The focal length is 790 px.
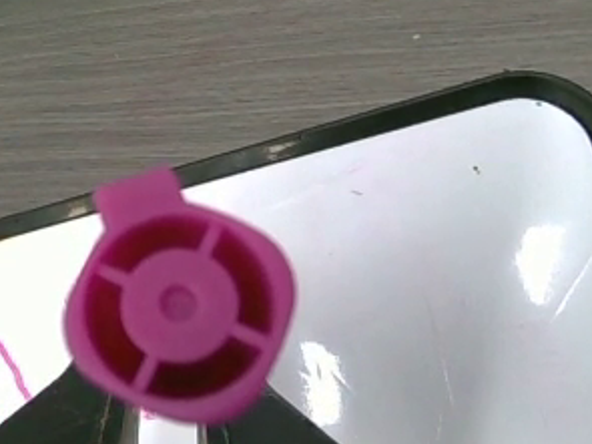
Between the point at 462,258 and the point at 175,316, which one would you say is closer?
the point at 175,316

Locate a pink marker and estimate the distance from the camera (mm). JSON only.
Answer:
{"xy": [181, 296], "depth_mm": 62}

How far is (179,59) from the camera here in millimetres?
388

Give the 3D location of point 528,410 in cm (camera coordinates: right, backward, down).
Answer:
(5.0, -17.9, 4.1)

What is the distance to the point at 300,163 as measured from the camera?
179mm

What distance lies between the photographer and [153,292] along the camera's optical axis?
6.1 centimetres

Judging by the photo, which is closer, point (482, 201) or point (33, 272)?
point (482, 201)

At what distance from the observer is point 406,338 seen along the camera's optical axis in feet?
0.598

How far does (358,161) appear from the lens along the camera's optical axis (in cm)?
17.7

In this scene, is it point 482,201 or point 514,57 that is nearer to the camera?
point 482,201

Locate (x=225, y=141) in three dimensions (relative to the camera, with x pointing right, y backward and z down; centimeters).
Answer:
(-3.3, -36.2, -3.7)

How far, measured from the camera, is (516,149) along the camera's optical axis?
6.71 inches

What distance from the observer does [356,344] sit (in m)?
0.185

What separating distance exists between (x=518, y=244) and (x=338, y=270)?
3.9 centimetres

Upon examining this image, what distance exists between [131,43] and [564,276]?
0.288 metres

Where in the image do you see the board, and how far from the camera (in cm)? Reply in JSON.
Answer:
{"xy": [442, 344], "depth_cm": 18.1}

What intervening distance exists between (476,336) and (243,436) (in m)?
0.101

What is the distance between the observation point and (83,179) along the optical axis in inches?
14.95

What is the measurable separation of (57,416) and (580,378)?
123mm
